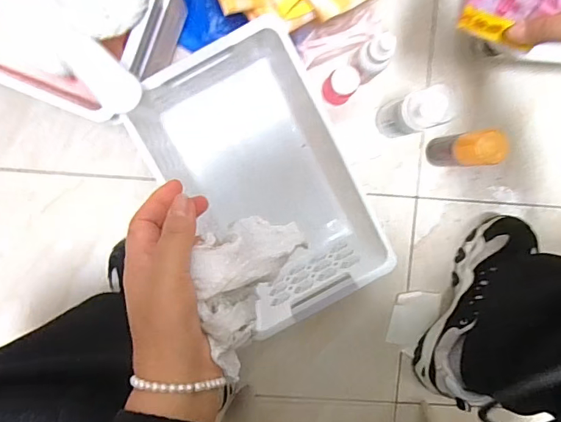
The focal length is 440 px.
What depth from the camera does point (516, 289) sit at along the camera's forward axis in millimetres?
480

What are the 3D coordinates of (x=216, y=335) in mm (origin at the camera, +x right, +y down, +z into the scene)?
(-40, 77, 273)

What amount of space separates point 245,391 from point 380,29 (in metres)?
0.526

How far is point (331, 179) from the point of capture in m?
0.601

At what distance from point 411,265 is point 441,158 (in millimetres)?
156

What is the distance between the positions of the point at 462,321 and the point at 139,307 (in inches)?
16.80

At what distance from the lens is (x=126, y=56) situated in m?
0.416

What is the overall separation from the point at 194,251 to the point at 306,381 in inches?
17.60

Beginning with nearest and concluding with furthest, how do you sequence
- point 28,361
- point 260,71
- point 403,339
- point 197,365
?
1. point 197,365
2. point 28,361
3. point 260,71
4. point 403,339

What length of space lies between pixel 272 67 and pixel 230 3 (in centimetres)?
11.4

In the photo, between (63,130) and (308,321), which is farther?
(308,321)

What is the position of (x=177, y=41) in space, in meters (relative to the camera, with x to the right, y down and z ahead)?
(-0.138, -0.226, 0.586)

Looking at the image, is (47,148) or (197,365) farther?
(47,148)

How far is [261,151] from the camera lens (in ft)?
1.987

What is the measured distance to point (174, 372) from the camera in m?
0.247

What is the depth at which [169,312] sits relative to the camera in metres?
0.253

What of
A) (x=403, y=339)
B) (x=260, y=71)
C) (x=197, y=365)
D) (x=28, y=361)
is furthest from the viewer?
(x=403, y=339)

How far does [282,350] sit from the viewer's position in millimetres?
651

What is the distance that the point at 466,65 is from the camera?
0.605 m

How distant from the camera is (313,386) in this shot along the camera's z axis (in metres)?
0.660

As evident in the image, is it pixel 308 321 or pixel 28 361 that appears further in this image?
pixel 308 321

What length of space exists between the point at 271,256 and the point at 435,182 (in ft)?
1.300

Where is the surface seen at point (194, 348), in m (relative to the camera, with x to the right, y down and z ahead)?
(-0.051, 0.081, 0.261)
